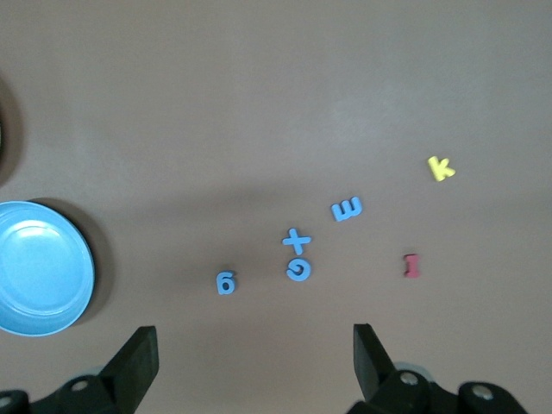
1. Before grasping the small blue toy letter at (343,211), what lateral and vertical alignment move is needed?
Needs 10.2 centimetres to the right and 2.2 centimetres up to point at the small blue toy letter at (343,211).
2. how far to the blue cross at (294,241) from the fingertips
Roughly 29.2 centimetres.
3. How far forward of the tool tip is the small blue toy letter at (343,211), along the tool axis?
28.7 centimetres forward.
